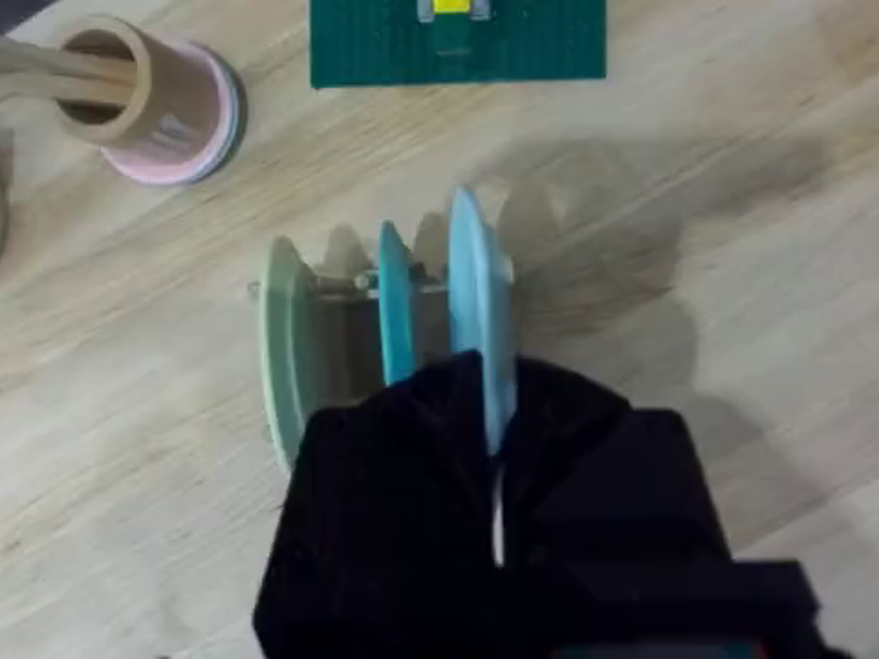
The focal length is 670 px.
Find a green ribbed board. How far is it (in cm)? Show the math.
Position in the image: (541, 43)
Edge pixels: (312, 43), (605, 43)
Span in the image = 605 - 312 = 293 px
Physical span ≈ 15.9 cm
Depth = focal length * physical span / span in the image = 670 * 15.9 / 293 = 36.4 cm
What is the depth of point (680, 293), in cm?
35.5
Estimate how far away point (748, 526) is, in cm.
35.3
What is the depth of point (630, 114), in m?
0.356
